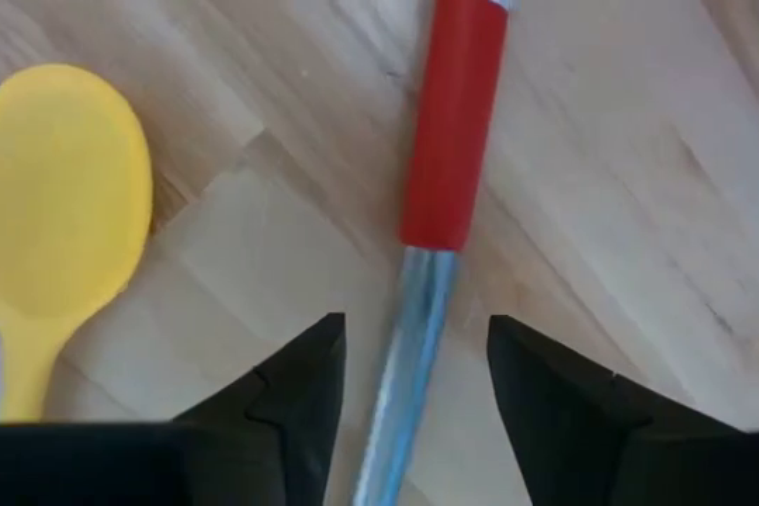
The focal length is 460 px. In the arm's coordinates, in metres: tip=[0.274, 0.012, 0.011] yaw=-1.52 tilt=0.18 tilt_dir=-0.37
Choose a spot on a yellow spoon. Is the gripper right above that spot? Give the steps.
Yellow spoon: pixel (52, 184)
Spot straight below the gripper: (409, 309)
Offset right in the picture ≈ -0.088 m
Offset up in the picture ≈ 0.036 m
Picture right, in the arm's axes = (cos(yaw), sin(yaw)) = (cos(-1.52), sin(-1.52)) = (0.051, -0.999)
Picture up, in the arm's axes = (-sin(yaw), cos(yaw)) = (0.999, 0.051)
Move = offset right × picture right + offset up × picture up = -0.088 × (0.051, -0.999) + 0.036 × (0.999, 0.051) = (0.031, 0.090) m
Goal = tip + move = (0.274, 0.012) + (0.031, 0.090) = (0.305, 0.102) m
Length of the move = √(0.031² + 0.090²) = 0.095 m
Lined up (within 0.02 m)? 0.095 ≥ 0.02, so no
